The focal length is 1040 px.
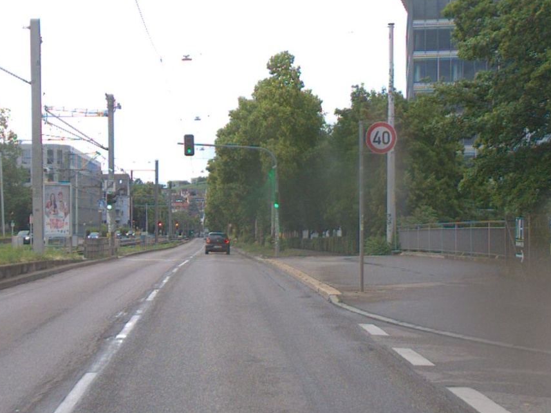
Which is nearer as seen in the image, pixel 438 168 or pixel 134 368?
pixel 134 368

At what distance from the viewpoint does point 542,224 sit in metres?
25.5

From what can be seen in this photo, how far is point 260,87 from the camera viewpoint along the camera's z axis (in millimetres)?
73213

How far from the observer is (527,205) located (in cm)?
2516

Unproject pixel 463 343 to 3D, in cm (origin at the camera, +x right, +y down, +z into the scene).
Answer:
(243, 169, 1358)

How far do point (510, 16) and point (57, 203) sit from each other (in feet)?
62.7

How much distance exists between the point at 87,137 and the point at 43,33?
2117cm

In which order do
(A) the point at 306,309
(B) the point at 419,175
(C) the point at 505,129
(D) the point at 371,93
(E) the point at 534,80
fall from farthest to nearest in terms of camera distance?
(D) the point at 371,93 > (B) the point at 419,175 > (C) the point at 505,129 > (E) the point at 534,80 > (A) the point at 306,309

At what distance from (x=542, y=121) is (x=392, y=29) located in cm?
2651

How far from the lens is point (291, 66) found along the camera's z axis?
203 feet

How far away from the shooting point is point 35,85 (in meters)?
32.3

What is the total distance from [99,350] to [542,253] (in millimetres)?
15456

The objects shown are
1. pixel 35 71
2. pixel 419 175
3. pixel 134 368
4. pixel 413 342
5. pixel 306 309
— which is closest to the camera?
pixel 134 368

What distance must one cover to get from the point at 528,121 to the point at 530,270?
369cm

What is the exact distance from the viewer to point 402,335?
14342 millimetres

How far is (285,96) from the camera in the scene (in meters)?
60.3

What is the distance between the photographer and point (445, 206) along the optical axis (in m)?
55.5

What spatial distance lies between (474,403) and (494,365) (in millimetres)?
2662

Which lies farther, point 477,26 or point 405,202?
point 405,202

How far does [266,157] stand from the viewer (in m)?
58.3

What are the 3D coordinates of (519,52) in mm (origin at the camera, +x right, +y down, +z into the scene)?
(5781, -3483, 24872)

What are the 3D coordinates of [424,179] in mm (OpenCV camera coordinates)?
(7959, -1403, 55930)
